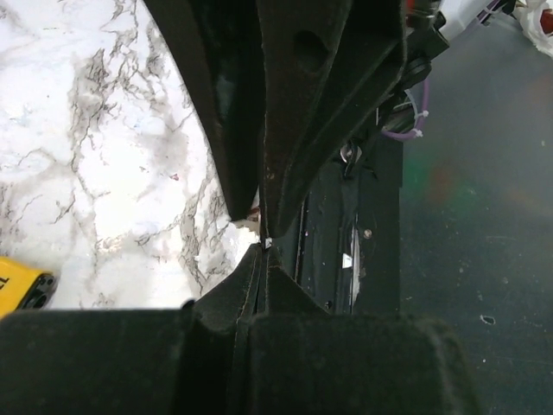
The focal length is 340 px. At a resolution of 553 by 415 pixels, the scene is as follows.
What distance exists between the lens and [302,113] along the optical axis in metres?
0.084

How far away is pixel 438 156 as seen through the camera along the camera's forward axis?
46.4 centimetres

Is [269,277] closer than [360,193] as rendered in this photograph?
Yes

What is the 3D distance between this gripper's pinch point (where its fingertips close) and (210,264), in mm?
188

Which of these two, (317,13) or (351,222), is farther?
(351,222)

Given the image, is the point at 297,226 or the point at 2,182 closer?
the point at 2,182

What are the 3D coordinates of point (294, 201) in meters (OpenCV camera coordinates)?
(0.006, -0.004, 0.122)

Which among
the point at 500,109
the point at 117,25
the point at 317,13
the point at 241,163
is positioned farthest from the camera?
the point at 500,109

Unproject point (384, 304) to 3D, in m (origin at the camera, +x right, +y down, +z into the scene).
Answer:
(0.118, 0.104, 0.376)

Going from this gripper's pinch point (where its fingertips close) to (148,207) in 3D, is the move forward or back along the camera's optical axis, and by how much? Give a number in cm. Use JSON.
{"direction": "forward", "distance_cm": 17.0}

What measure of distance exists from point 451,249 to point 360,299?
0.153 m

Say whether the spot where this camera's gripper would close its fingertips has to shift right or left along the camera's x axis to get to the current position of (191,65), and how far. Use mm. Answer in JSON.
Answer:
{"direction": "left", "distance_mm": 17}

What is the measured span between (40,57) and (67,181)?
5.04 inches

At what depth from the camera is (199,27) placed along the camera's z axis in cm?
8.0

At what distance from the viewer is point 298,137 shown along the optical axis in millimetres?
90

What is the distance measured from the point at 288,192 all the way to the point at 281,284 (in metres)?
0.031

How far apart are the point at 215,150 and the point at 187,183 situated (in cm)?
23.8

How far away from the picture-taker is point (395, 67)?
117mm

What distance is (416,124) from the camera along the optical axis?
1.509ft

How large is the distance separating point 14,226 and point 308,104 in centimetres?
30.3

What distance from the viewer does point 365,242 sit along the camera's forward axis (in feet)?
1.274

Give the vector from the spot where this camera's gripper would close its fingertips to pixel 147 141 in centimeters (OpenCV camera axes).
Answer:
(-12.4, -8.9, 18.6)

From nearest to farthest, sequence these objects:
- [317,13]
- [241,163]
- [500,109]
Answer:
[317,13] < [241,163] < [500,109]

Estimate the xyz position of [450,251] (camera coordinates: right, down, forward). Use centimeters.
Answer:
(21.9, 5.0, 42.8)

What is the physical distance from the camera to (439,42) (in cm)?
29.7

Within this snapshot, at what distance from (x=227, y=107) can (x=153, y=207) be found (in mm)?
246

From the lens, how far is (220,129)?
10.3cm
